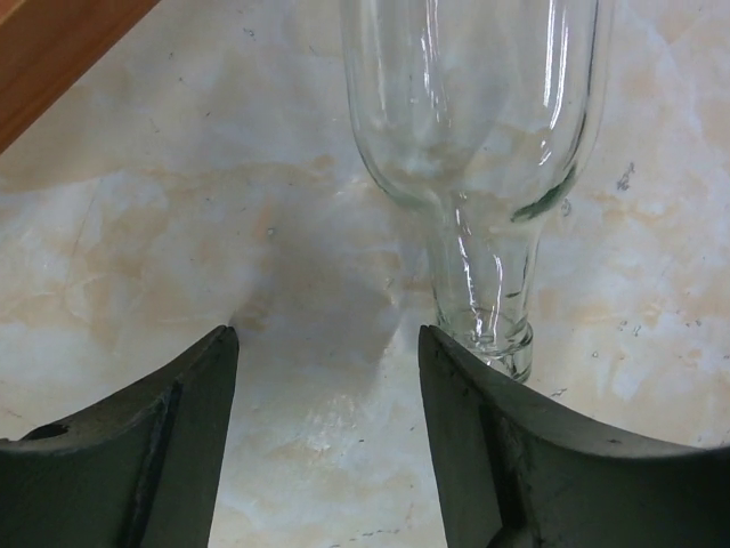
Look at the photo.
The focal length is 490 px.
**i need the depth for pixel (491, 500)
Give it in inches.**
3.4

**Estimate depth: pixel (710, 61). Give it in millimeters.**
184

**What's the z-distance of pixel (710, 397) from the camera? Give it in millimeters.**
210

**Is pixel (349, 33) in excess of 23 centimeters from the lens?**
No.

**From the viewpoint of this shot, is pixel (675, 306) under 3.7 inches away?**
No.

